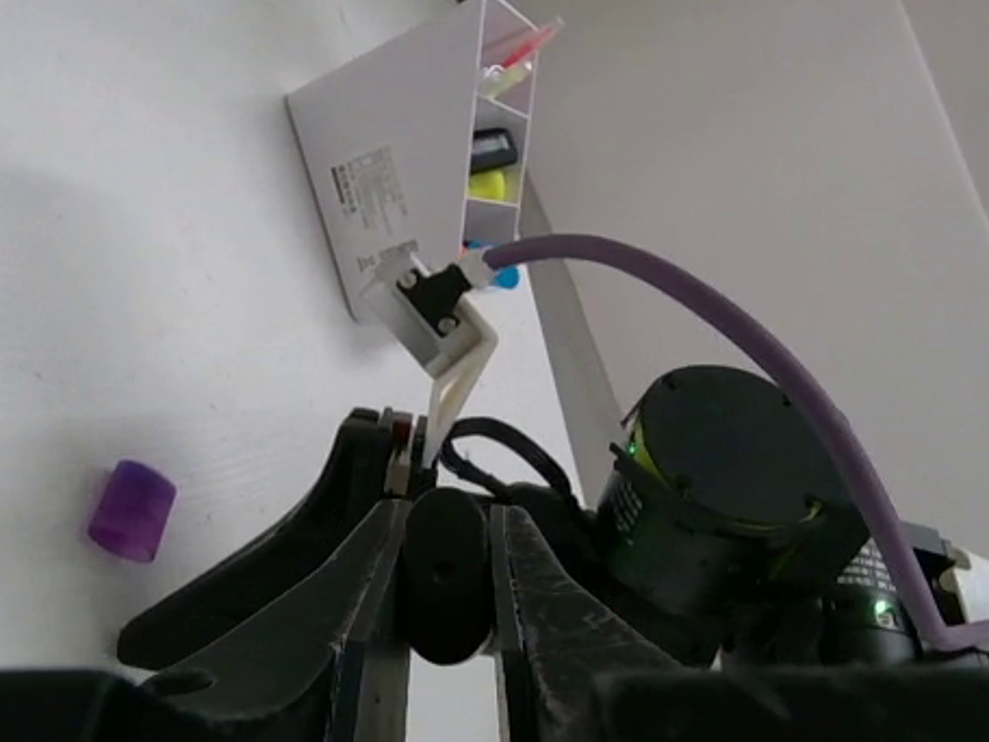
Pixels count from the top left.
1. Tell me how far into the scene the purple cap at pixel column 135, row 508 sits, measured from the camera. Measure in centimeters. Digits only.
30.7
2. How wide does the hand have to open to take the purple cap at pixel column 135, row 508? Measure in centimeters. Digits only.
2.4
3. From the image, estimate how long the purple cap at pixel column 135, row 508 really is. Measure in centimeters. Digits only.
3.5
